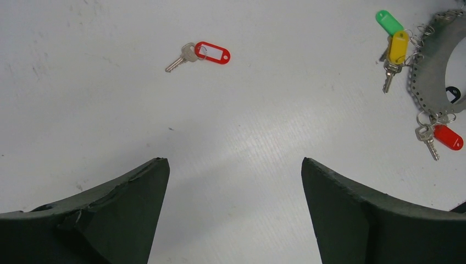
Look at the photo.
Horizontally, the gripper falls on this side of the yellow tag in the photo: left
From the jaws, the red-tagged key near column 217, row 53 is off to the left as seen in the photo.
